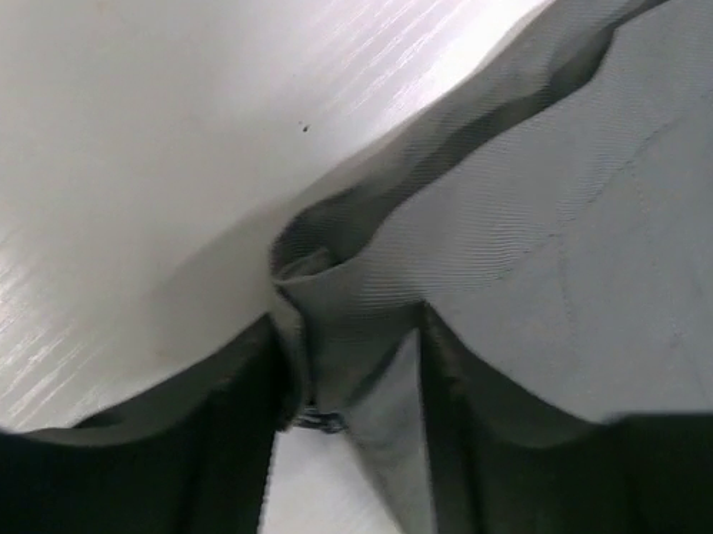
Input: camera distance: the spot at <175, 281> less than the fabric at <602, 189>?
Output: yes
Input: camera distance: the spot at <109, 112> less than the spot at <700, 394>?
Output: yes
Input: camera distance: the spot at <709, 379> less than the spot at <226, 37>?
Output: no
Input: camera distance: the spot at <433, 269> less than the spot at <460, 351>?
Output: no
